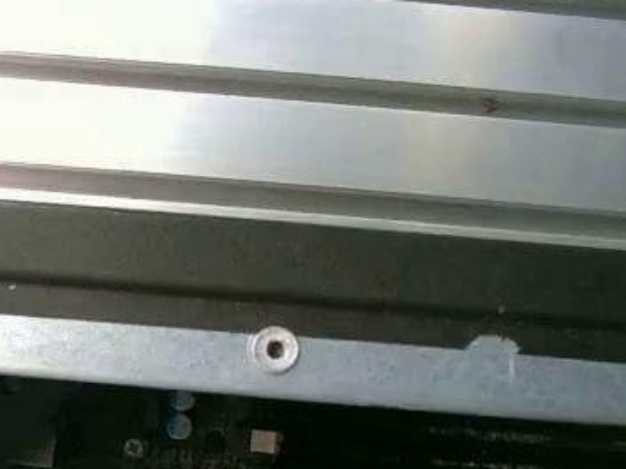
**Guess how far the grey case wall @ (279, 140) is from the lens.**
About 10.1 in from the camera.

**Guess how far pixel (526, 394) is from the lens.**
About 2.9 in from the camera.

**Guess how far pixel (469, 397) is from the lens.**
About 2.9 in from the camera.

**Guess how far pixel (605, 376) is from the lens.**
About 2.9 in from the camera.

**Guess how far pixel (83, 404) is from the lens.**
About 8.5 in from the camera.

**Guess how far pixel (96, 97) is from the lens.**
About 10.1 in from the camera.

